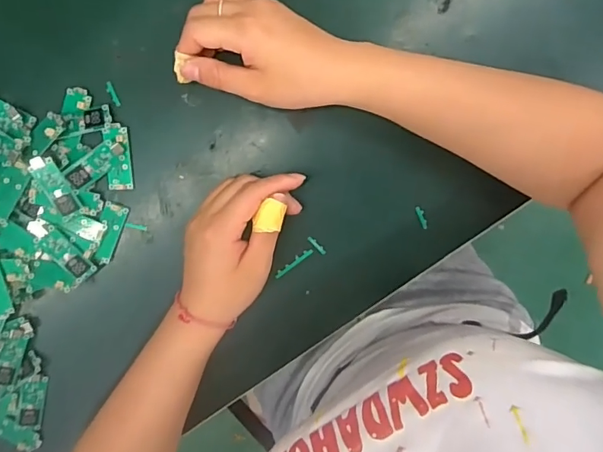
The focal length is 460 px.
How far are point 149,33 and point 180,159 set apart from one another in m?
0.10

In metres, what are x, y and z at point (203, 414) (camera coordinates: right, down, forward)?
(-0.082, 0.157, 0.389)

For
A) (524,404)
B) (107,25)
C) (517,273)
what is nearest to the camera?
(524,404)

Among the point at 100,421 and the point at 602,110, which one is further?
the point at 100,421

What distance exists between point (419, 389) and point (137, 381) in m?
0.21

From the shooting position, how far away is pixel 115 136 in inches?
14.22

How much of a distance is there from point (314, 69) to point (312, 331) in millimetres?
214

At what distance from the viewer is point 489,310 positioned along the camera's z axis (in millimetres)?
510

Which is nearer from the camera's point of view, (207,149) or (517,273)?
(207,149)

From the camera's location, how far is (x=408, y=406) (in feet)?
0.88

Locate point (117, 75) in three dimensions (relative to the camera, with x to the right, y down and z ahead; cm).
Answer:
(-14.3, -11.7, 36.1)

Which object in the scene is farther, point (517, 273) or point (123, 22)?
point (517, 273)

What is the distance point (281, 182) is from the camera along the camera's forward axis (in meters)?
0.33

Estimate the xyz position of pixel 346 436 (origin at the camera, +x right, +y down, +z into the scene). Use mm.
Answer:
(27, 125, 275)

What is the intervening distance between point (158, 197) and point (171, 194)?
11mm

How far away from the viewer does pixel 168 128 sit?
1.205 ft

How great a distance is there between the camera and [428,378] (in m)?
0.27

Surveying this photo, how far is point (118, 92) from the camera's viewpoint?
1.191ft

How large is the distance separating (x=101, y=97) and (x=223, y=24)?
127 millimetres

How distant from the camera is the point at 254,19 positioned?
301 mm

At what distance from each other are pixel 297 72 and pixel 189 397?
0.26 metres

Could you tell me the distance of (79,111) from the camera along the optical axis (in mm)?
358

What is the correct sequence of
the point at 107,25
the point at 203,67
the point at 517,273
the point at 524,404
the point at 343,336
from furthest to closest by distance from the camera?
the point at 517,273 → the point at 343,336 → the point at 107,25 → the point at 203,67 → the point at 524,404
